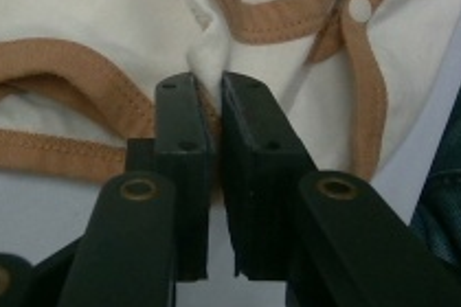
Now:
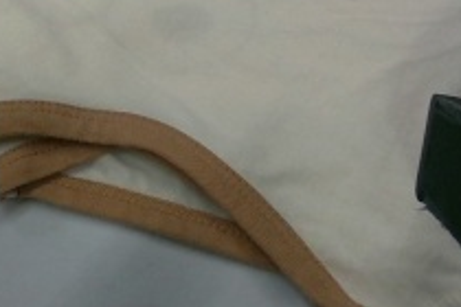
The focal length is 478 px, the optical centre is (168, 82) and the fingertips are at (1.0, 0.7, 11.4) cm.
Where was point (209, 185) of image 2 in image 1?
[121, 110]
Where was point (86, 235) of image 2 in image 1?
out of view
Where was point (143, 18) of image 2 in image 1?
out of view
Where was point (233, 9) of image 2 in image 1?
out of view
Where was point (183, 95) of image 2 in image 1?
[90, 15]
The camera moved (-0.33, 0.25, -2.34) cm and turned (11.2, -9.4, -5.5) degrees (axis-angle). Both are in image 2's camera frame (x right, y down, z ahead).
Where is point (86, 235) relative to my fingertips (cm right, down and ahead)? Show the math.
Match in image 1: out of view, so can't triangulate
Estimated depth: about 14.4 cm
Right of the camera = (x - centre x) * depth / focal length = (86 - 168) * 14.4 / 478 = -2.5 cm
Down from the camera = (y - centre y) * depth / focal length = (235 - 82) * 14.4 / 478 = 4.6 cm
Offset = (right, down, depth) - fingertips = (-2.5, 4.6, 14.4) - (1.0, 0.7, 11.4) = (-3.5, 3.9, 3.0) cm
If I closed now, would that point be between the fingertips? no
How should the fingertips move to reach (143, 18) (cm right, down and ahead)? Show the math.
Match in image 1: out of view, so can't triangulate
Estimated depth: about 19.3 cm
Right of the camera = (x - centre x) * depth / focal length = (143 - 168) * 19.3 / 478 = -1.0 cm
Down from the camera = (y - centre y) * depth / focal length = (18 - 82) * 19.3 / 478 = -2.6 cm
Offset = (right, down, depth) - fingertips = (-1.0, -2.6, 19.3) - (1.0, 0.7, 11.4) = (-2.0, -3.3, 7.9) cm
If I closed now, would that point be between the fingertips? no
